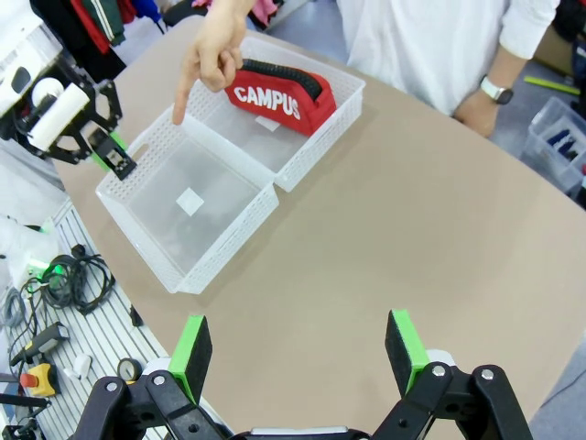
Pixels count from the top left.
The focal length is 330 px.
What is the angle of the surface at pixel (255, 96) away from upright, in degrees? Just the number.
19
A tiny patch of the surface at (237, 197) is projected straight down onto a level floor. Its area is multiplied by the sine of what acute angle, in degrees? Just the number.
89
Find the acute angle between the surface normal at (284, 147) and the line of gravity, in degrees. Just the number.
1
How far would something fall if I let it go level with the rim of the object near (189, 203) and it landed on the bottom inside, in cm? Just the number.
7.1
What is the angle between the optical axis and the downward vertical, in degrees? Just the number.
27
